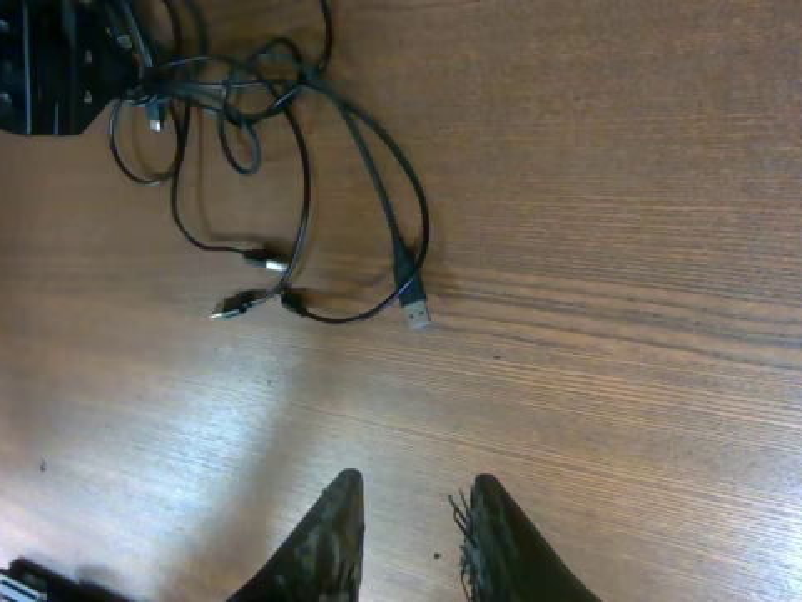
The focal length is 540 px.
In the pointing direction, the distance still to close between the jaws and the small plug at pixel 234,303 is 10.6 in.
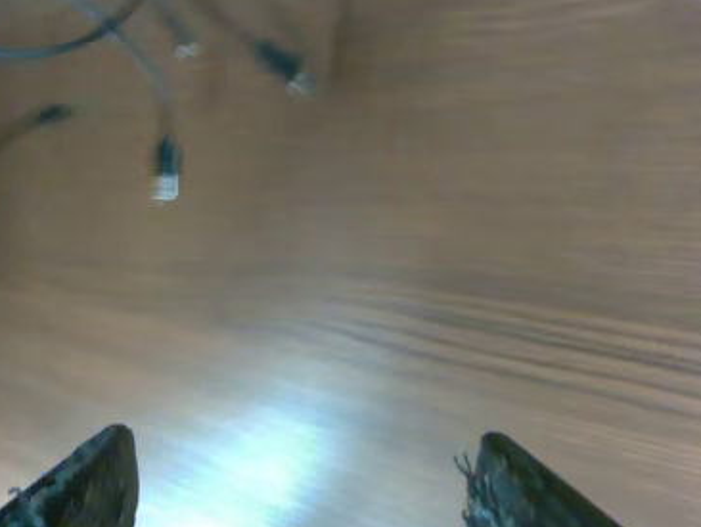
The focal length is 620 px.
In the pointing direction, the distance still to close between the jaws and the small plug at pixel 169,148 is 15.6 in.
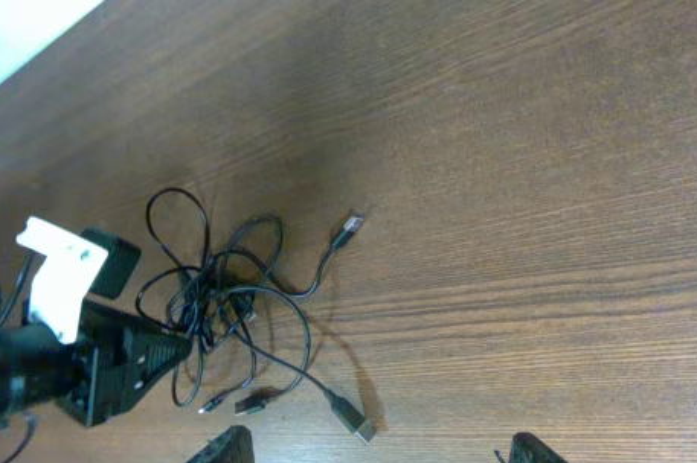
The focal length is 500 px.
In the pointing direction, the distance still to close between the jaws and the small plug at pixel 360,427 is 8.9 in.
